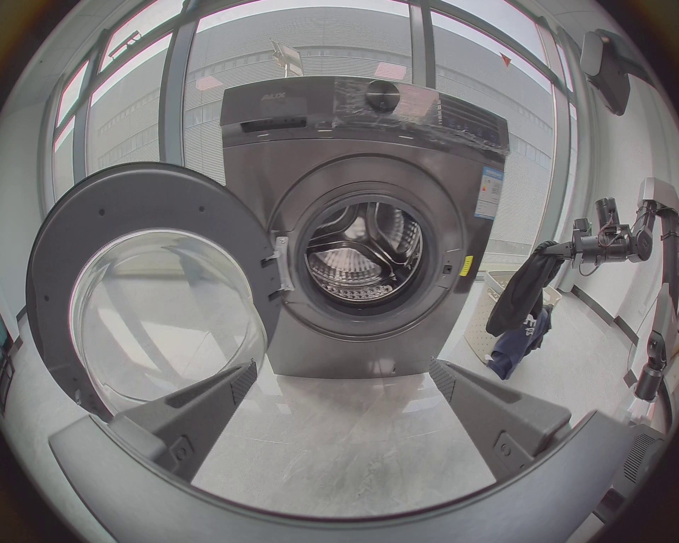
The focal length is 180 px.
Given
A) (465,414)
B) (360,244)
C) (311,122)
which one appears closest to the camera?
(465,414)

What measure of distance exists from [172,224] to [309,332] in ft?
1.32

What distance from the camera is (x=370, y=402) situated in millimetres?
538

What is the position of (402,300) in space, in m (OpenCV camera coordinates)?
(0.168, 0.077, 0.464)

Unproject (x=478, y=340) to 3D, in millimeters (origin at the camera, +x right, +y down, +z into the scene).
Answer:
(626, 313, 669)

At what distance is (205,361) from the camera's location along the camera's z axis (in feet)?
1.98

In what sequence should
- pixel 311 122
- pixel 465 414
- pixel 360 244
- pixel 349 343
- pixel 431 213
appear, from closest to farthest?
pixel 465 414, pixel 311 122, pixel 431 213, pixel 349 343, pixel 360 244

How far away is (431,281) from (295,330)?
1.225ft

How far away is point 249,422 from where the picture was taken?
0.45m

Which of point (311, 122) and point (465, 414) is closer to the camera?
point (465, 414)

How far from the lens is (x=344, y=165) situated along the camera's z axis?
301 mm

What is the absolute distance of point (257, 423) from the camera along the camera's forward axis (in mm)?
448

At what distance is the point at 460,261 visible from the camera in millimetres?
389

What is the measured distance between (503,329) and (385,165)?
0.47 m

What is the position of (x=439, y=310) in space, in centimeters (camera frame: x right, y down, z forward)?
(27.2, 10.7, 45.7)

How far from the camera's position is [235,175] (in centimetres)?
29.6

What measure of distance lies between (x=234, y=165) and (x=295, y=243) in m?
0.20

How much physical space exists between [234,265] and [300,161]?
0.21 m

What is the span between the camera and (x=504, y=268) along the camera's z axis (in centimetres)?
137.3

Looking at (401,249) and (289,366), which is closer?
(289,366)

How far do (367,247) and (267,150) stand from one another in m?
0.48

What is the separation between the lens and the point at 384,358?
54.8 centimetres

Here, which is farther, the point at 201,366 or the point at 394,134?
the point at 201,366
